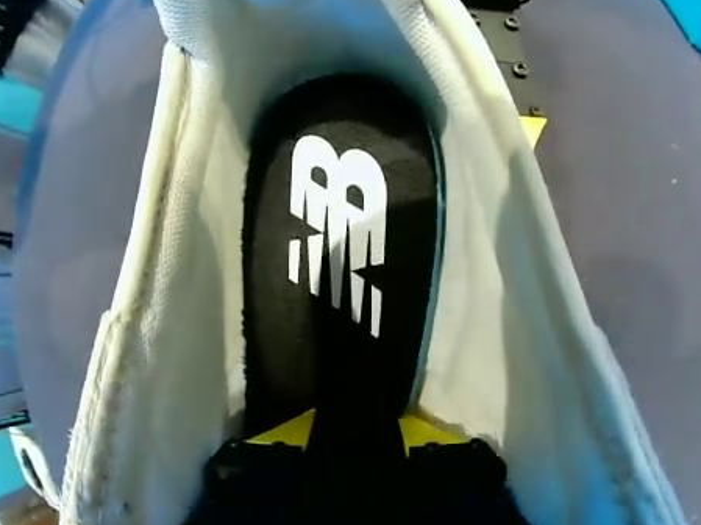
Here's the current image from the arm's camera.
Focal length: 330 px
The depth at the point at x=353, y=103 is 9.7 centimetres.
Seen from the camera, the point at x=125, y=119 lies at a depth of 17.4 centimetres.
Comparing the point at x=515, y=32 and the point at x=110, y=114, the smaller distance from the camera belongs to the point at x=515, y=32.
Along the optical axis, the point at x=96, y=286 is offset behind the point at x=562, y=152 by 5.0 centimetres.
Measured from the camera, the point at x=575, y=264 is 11.5 centimetres away.
Going straight from the point at x=110, y=114 to the point at x=515, y=32 covers 25.7 centimetres.
